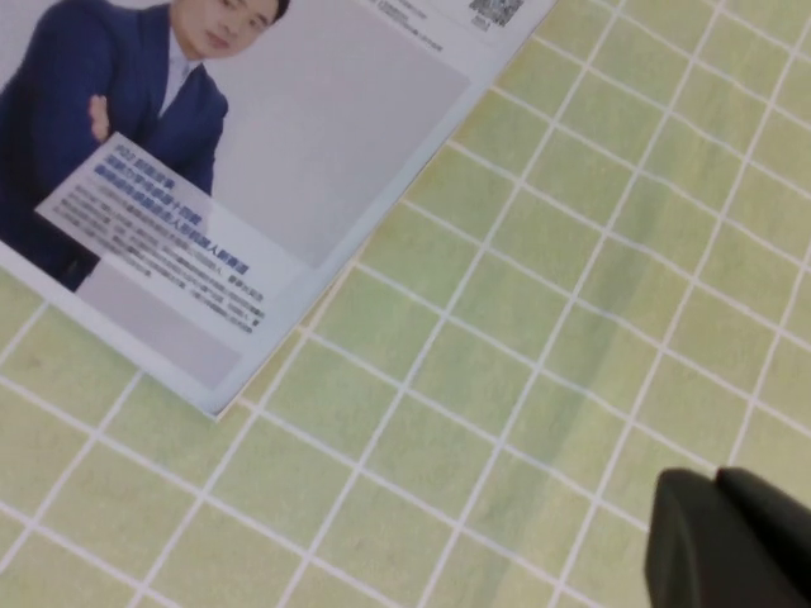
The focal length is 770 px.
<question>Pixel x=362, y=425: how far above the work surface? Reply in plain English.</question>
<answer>Its height is 0.0 inches.</answer>
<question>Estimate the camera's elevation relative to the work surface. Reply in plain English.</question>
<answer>It's 12.7 inches up.</answer>
